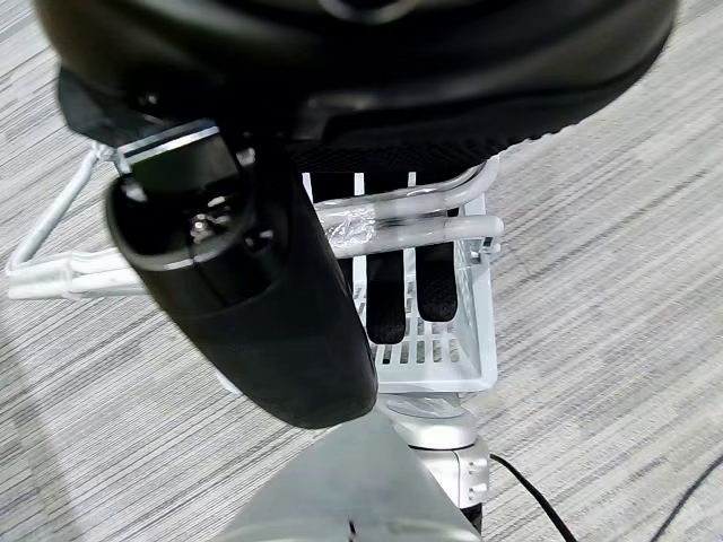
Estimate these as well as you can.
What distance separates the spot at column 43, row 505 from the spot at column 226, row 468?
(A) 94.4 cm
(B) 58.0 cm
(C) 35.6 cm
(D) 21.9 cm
C

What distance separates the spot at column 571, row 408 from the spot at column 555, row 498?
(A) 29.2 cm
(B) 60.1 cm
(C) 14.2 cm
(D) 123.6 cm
C

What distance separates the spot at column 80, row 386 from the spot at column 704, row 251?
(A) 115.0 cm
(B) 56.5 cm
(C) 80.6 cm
A

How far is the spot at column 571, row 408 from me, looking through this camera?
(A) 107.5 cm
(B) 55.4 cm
B

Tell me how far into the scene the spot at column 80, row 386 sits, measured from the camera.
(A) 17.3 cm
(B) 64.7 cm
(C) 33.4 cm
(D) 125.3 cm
B

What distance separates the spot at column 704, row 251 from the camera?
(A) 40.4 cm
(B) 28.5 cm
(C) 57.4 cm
C

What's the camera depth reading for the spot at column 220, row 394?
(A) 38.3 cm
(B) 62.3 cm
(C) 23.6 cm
B

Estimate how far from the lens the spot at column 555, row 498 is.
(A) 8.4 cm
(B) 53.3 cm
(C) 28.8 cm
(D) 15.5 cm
B

